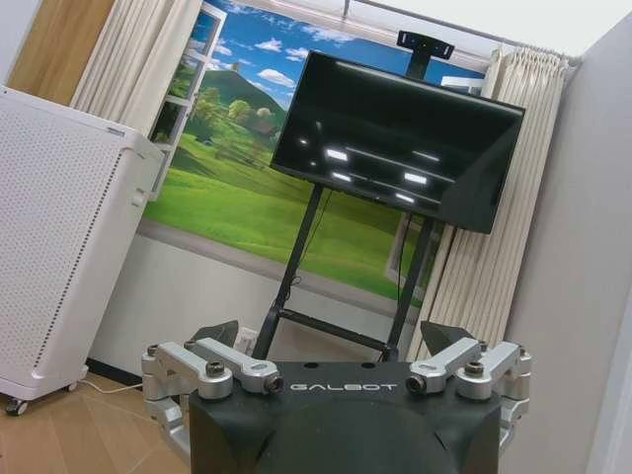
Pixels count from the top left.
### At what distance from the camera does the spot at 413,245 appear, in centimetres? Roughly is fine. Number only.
183

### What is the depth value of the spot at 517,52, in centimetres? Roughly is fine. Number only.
180

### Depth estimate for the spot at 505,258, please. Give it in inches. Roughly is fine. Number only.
66

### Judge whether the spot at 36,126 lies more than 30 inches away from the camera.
yes

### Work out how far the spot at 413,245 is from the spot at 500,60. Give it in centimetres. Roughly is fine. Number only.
96

